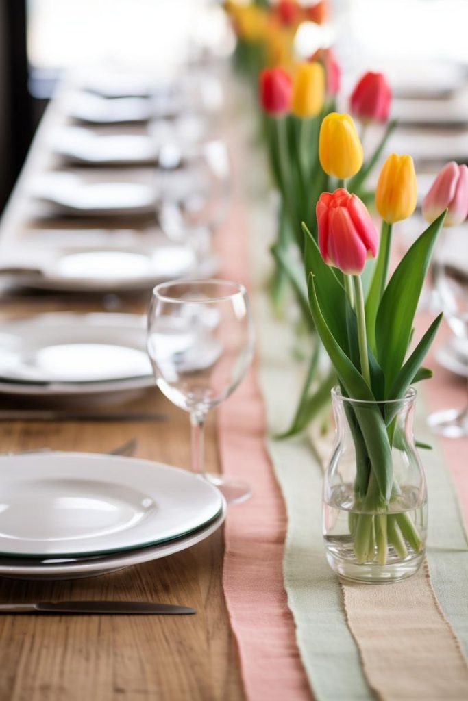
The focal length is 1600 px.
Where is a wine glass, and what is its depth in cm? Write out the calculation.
Pixel: (202, 355)
Edge pixels: (194, 282), (227, 500)
Span in the image = √((227 - 194)² + (500 - 282)²) = 220 px
True span ≈ 20.0 cm
Distance = focal length × true span / span in the image = 1600 × 20.0 / 220 = 145.5 cm
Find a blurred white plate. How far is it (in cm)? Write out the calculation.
Pixel: (93, 195)
Edge pixels: (33, 187), (153, 202)
Span in the image = √((153 - 33)² + (202 - 187)²) = 121 px
True span ≈ 21.4 cm
Distance = focal length × true span / span in the image = 1600 × 21.4 / 121 = 283.0 cm
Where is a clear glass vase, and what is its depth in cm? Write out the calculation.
Pixel: (375, 491)
Edge pixels: (373, 402), (376, 582)
Span in the image = √((376 - 373)² + (582 - 402)²) = 180 px
True span ≈ 14.4 cm
Distance = focal length × true span / span in the image = 1600 × 14.4 / 180 = 128.0 cm
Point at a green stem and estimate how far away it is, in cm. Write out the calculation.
Pixel: (378, 282)
Edge pixels: (371, 348), (388, 224)
Span in the image = √((388 - 371)² + (348 - 224)²) = 125 px
True span ≈ 10.4 cm
Distance = focal length × true span / span in the image = 1600 × 10.4 / 125 = 133.1 cm
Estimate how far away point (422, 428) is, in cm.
165.3
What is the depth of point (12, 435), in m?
1.62
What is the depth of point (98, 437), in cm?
161.8
